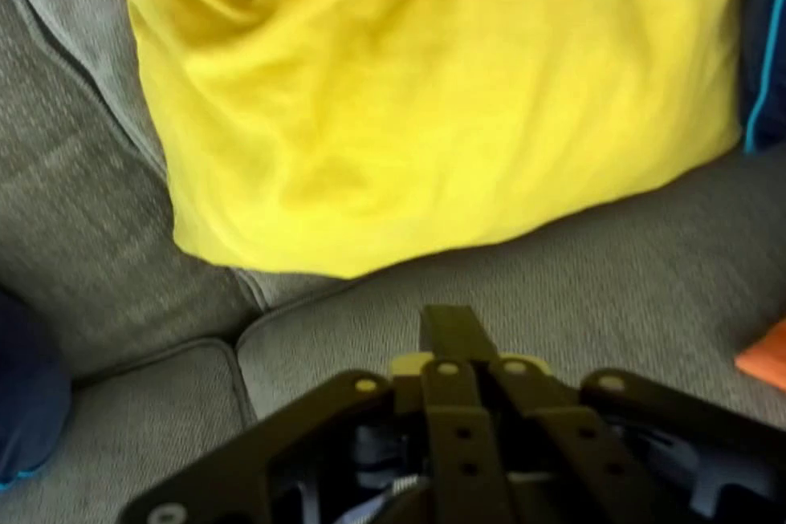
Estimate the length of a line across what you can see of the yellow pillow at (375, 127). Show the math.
Real size: about 34.8 cm
Edge pixels: (155, 127), (739, 127)
Size in the image = 739 - 155 = 584 px
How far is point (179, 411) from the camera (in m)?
0.469
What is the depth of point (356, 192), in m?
0.301
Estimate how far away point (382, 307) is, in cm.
44.7
